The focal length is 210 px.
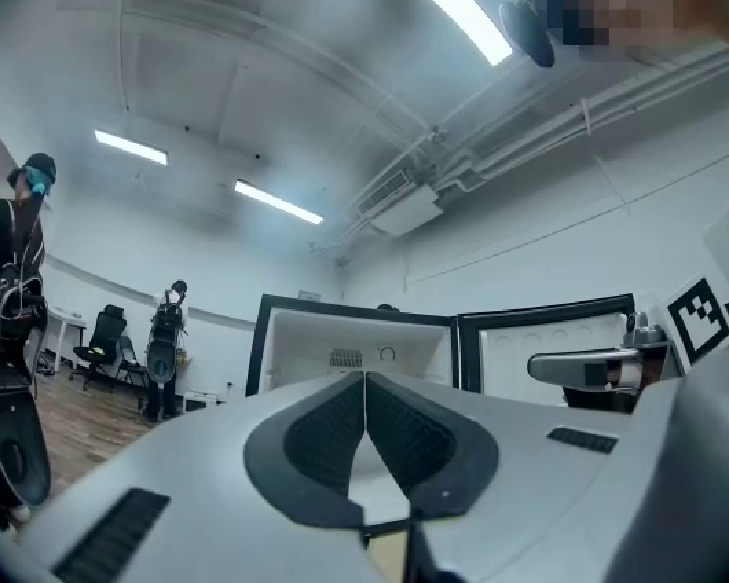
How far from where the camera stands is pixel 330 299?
438.2cm

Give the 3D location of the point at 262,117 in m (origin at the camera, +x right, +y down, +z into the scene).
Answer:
(-1.233, -2.005, 1.808)

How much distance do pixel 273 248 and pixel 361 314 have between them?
12.734 feet

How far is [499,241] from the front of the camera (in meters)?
1.940

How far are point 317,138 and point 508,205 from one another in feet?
7.908

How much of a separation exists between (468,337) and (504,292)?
1862mm

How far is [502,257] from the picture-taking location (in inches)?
74.66

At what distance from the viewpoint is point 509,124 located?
60.27 inches

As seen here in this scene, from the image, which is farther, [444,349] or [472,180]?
[472,180]

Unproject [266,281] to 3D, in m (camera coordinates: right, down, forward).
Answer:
(-1.794, -0.166, 3.602)

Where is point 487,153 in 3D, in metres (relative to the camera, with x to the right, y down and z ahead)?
(1.243, -1.373, 1.621)

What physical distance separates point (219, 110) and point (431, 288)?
3.478 meters

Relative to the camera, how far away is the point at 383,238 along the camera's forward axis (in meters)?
3.713

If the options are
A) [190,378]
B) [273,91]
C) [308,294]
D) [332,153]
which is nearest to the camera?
[273,91]

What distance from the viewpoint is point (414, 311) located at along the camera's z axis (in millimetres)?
2761

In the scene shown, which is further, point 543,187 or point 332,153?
point 332,153

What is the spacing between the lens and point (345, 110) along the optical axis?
1673 millimetres

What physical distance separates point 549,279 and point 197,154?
4500 mm

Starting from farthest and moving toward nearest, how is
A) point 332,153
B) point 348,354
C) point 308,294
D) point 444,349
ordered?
point 308,294 > point 332,153 > point 348,354 > point 444,349

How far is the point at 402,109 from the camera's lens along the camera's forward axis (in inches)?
65.00

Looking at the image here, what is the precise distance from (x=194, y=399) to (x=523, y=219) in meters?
4.996

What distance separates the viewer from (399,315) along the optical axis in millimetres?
426

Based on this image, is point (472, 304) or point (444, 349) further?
point (472, 304)
